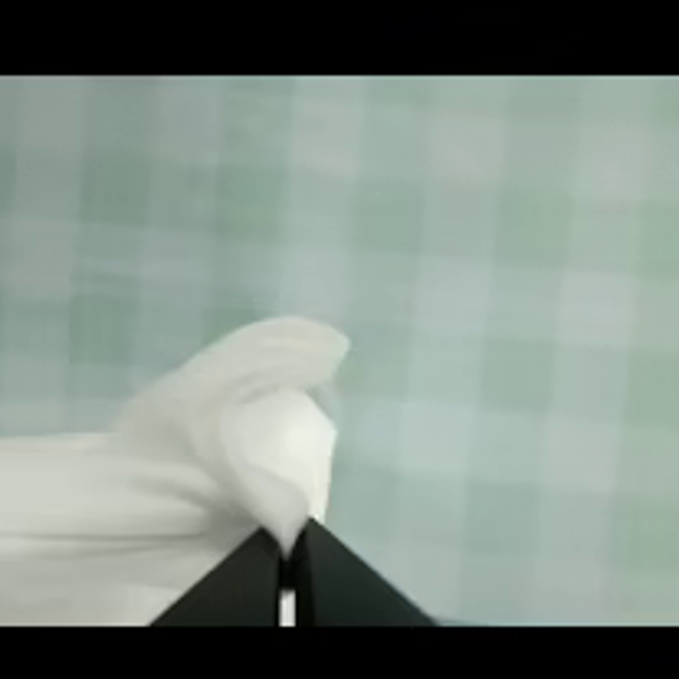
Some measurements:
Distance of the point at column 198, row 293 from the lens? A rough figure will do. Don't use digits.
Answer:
forty-four centimetres
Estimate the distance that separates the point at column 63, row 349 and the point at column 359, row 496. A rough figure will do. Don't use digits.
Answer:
twenty centimetres
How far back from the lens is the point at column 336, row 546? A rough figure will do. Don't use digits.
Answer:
seventeen centimetres
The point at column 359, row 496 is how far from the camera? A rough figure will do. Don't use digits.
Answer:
forty-four centimetres
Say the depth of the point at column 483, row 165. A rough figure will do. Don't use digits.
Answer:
forty-five centimetres
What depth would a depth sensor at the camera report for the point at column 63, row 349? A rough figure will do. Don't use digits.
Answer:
forty-four centimetres
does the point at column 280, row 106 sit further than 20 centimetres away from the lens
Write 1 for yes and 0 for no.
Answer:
1
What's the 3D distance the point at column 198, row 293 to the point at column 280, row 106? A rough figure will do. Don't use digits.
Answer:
twelve centimetres
